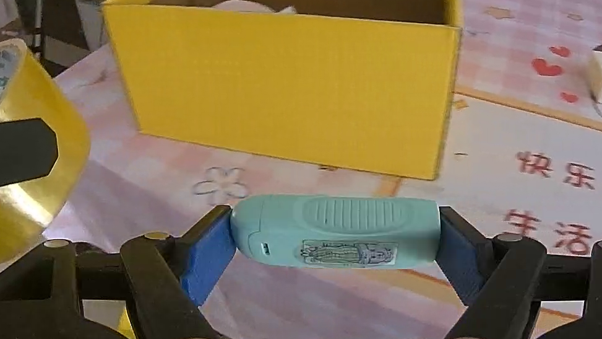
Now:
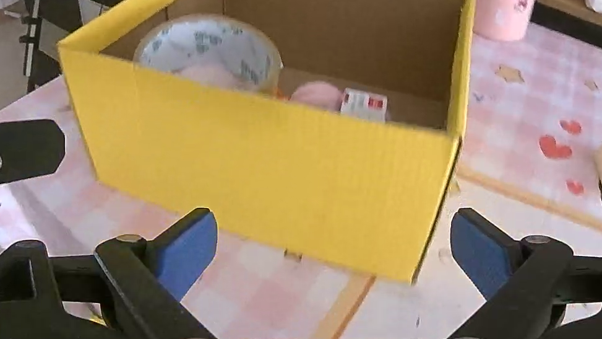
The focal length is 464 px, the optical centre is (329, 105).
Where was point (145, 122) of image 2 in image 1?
[188, 59]
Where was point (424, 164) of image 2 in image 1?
[430, 59]
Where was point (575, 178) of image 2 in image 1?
[568, 90]
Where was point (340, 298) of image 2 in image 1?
[374, 196]
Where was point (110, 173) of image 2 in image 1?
[153, 120]
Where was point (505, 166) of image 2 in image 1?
[504, 84]
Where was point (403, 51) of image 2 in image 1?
out of view
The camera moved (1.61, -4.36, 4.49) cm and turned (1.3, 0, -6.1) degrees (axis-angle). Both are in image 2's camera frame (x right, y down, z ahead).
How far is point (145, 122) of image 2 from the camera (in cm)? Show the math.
In image 1: (188, 59)
Lens distortion: too large to triangulate
Estimated depth ≈ 25.3 cm
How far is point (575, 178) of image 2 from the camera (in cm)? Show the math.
In image 1: (568, 90)
Lens distortion: too large to triangulate
Estimated depth ≈ 35.2 cm
